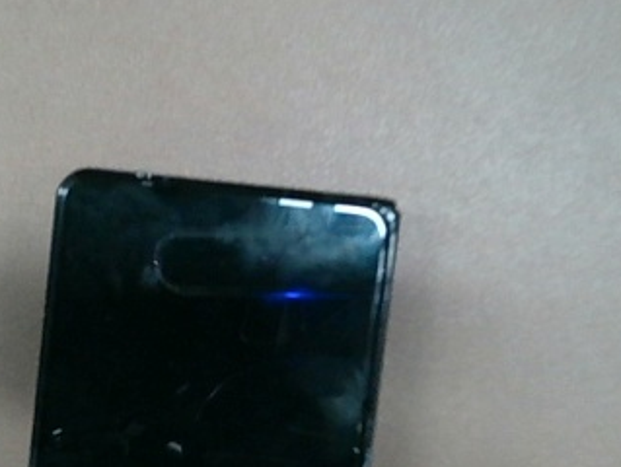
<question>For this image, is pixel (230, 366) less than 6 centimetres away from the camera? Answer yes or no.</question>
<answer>No</answer>
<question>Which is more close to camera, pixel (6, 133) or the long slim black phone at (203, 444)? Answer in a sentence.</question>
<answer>Weighing pixel (6, 133) against the long slim black phone at (203, 444) for camera distance, the nearer is the long slim black phone at (203, 444).</answer>
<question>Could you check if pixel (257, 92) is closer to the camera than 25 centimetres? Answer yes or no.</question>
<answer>Yes</answer>
